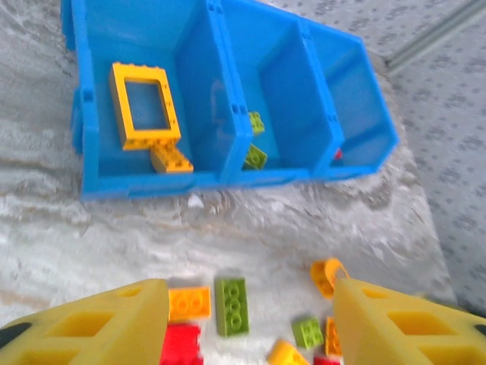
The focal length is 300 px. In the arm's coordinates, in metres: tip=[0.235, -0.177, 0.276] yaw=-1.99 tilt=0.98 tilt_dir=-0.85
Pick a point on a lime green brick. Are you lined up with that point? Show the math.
Lime green brick: at (230, 290)
Spot straight below the gripper: (113, 305)
Offset right in the image ≈ 0.123 m
Offset up in the image ≈ 0.018 m
Image right, in the arm's axes = (cos(yaw), sin(yaw)) = (cos(-1.99), sin(-1.99)) = (-0.407, -0.913)
Image up, in the arm's axes = (-sin(yaw), cos(yaw)) = (0.913, -0.407)
Move = offset right × image right + offset up × image up = 0.123 × (-0.407, -0.913) + 0.018 × (0.913, -0.407) = (-0.034, -0.120) m
Goal = tip + move = (0.235, -0.177) + (-0.034, -0.120) = (0.201, -0.297) m
Distance to move = √((-0.034)² + (-0.120)²) = 0.125 m
Lined up (within 0.02 m)? 0.125 ≥ 0.02, so no
